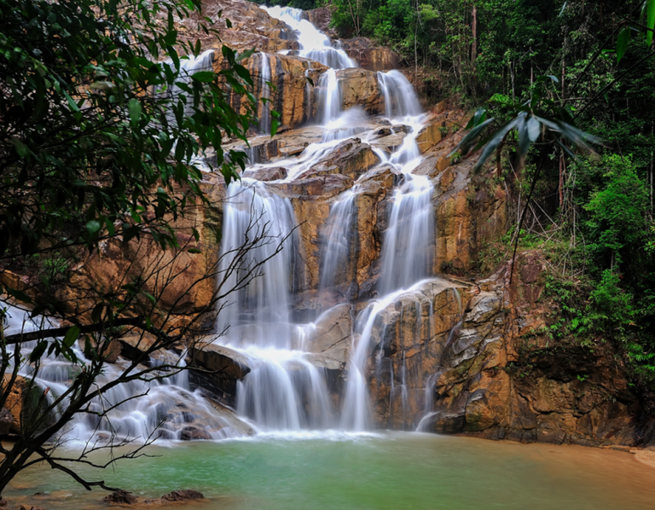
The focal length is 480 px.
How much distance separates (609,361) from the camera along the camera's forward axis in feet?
33.0

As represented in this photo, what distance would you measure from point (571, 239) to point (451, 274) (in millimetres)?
2986

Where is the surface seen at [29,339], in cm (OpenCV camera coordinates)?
(-137, 39, 223)

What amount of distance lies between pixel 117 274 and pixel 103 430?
13.4 ft

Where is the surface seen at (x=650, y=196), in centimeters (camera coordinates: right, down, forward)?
(769, -139, 1151)

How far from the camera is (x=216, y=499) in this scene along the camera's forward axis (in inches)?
232

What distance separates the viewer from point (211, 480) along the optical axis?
21.9 feet

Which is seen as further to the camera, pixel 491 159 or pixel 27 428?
pixel 491 159

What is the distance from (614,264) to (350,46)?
18142 mm

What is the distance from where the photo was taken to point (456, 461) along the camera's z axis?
26.7 feet

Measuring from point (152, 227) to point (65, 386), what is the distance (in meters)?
8.06

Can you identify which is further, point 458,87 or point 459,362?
point 458,87

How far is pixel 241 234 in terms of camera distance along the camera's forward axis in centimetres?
1307

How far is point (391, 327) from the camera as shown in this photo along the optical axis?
1127cm

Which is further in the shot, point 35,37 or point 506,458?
point 506,458

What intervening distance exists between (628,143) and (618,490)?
894 cm

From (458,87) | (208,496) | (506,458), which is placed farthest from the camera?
(458,87)

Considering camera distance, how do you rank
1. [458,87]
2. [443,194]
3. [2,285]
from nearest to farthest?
[2,285], [443,194], [458,87]

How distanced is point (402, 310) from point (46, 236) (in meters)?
9.71

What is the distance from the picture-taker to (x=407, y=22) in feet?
75.7

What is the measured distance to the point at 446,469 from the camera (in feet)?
25.2

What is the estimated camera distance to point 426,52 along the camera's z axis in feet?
72.3

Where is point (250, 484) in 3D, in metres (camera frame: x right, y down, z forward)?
(-1.05, 3.13, 6.58)
